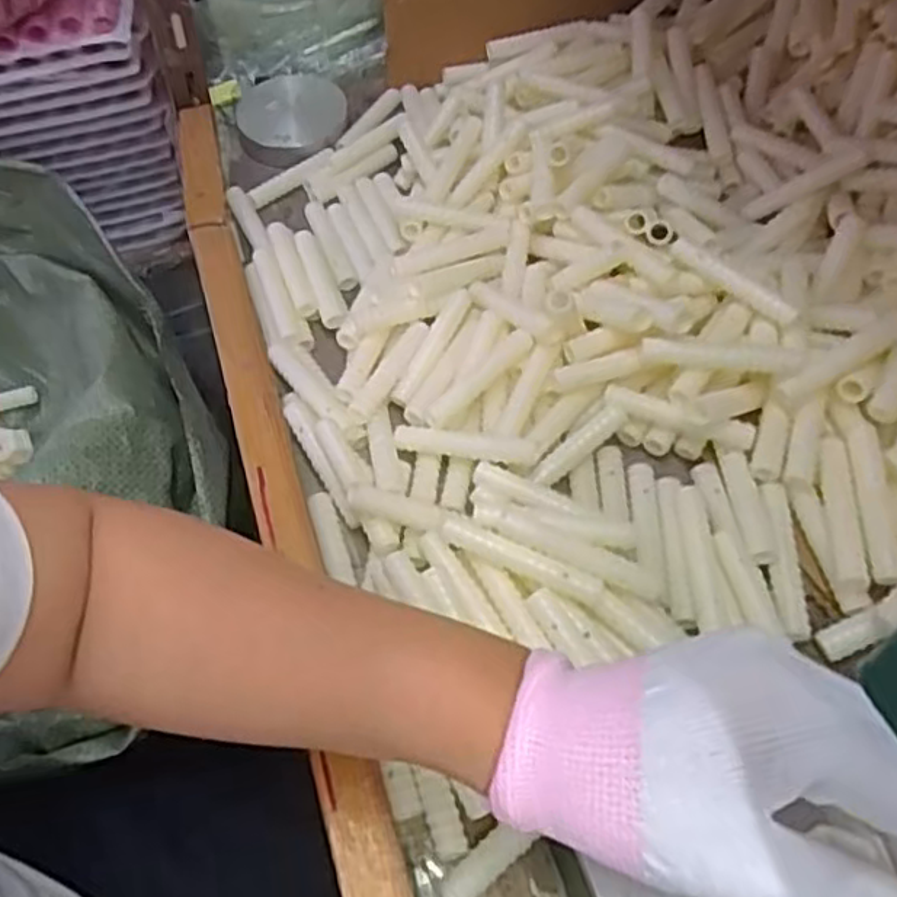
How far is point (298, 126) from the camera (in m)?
0.668
